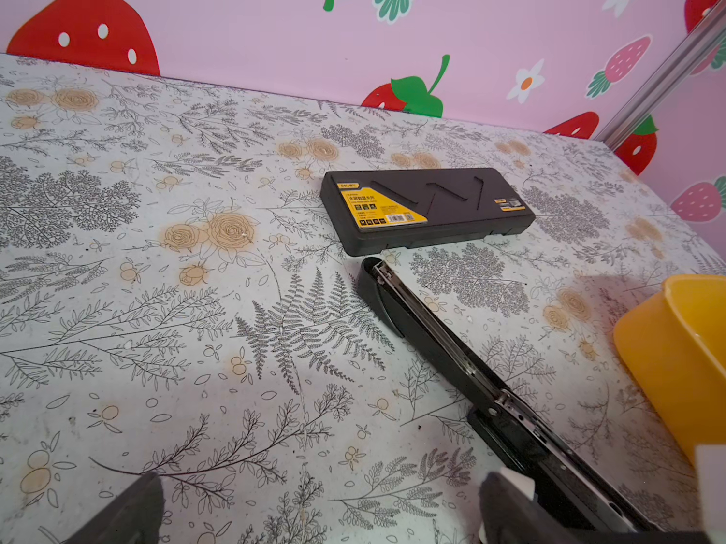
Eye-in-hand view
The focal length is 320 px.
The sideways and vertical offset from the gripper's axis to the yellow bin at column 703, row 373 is 30.4 centimetres to the right and 7.4 centimetres down.
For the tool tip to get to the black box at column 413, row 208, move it 9.5 centimetres to the right, 2.0 centimetres up and 27.6 centimetres forward.
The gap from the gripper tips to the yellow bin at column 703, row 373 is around 34.4 centimetres.
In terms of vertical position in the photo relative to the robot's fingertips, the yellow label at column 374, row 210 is further up.
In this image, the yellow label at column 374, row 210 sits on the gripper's right.
